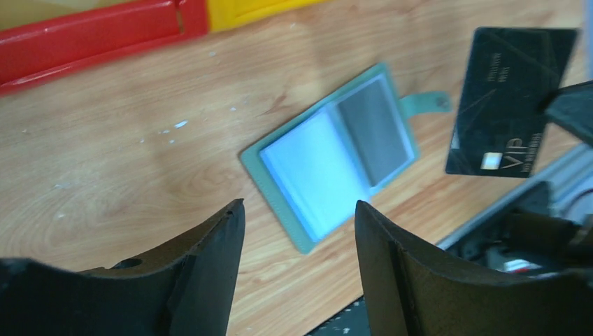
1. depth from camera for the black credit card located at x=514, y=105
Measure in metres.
0.170 m
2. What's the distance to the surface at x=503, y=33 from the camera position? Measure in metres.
0.158 m
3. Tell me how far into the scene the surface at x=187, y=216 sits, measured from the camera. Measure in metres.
0.217 m
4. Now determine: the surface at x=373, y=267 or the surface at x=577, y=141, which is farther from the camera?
The surface at x=577, y=141
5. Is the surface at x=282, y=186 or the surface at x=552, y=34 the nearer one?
The surface at x=552, y=34
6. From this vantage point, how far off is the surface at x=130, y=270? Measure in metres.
0.065 m
